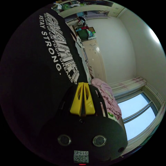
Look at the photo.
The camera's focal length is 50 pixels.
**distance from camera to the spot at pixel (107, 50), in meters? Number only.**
2.23

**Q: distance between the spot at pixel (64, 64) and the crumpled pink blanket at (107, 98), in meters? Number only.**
1.60

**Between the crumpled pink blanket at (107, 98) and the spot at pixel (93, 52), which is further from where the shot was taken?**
spot at pixel (93, 52)

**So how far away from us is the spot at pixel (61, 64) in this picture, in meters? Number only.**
0.24

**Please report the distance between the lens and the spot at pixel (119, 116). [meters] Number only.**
1.28

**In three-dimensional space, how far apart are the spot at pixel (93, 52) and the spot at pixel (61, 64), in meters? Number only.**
2.84

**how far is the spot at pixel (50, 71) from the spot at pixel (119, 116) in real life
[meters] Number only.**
2.21

